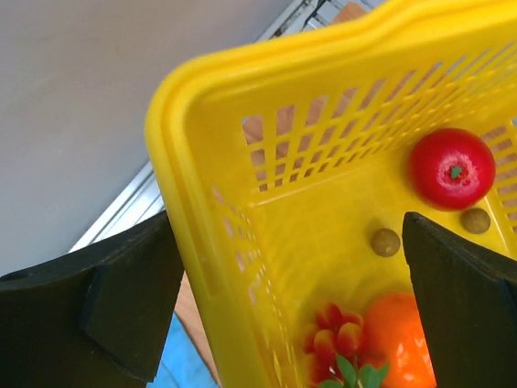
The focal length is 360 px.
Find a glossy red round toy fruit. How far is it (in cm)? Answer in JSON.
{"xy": [452, 167], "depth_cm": 31.9}
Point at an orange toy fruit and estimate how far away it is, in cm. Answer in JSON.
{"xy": [393, 328], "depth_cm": 29.9}
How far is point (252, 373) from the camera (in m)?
0.10
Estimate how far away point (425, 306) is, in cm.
11.9
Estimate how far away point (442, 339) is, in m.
0.11
